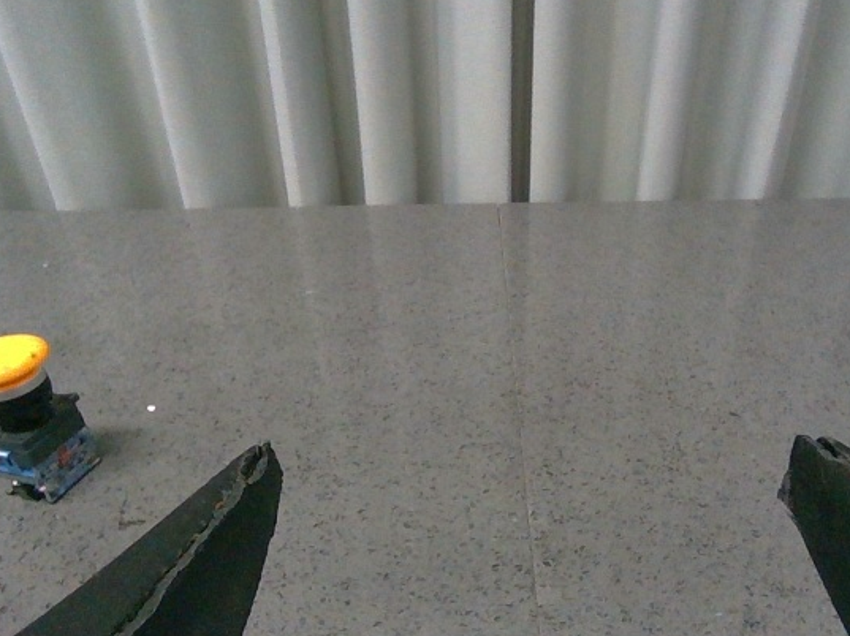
the yellow button along-axis distance ahead of gripper: 15.1cm
the yellow button left-right offset from the jaws: Left 21.2cm
